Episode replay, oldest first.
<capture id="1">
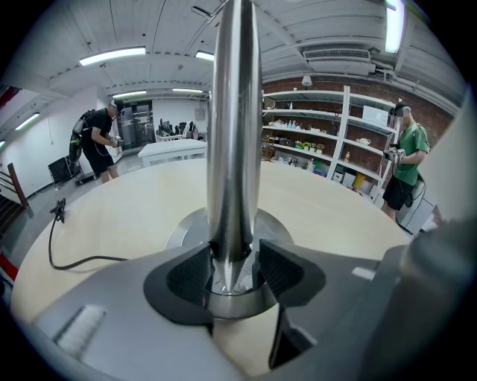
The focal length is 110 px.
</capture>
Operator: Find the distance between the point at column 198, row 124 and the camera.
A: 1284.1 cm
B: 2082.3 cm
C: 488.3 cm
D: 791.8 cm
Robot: C
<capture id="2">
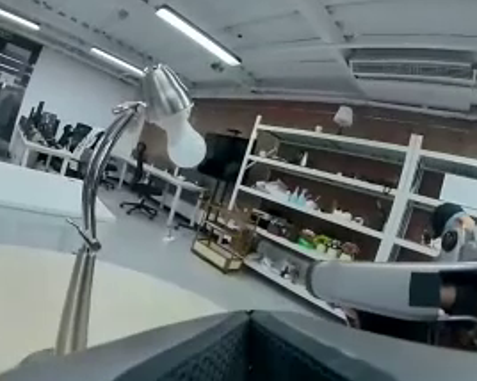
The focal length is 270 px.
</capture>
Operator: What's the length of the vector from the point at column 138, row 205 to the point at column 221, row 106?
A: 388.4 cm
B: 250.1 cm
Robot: B
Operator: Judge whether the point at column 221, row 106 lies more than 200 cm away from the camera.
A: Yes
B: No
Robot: A
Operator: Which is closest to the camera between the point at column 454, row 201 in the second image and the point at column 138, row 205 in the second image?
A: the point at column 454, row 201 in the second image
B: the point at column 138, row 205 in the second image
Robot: A
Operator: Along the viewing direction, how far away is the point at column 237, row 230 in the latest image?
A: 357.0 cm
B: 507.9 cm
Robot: A
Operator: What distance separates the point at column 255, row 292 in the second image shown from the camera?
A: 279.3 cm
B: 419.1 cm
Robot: A
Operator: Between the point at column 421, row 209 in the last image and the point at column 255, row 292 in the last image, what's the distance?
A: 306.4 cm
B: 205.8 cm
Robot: B
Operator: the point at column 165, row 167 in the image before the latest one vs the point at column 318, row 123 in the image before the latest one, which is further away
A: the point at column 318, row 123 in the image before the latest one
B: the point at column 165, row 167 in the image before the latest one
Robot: A
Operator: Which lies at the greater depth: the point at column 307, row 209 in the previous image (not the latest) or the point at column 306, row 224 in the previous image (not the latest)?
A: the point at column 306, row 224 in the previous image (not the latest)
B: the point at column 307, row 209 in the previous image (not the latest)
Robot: B
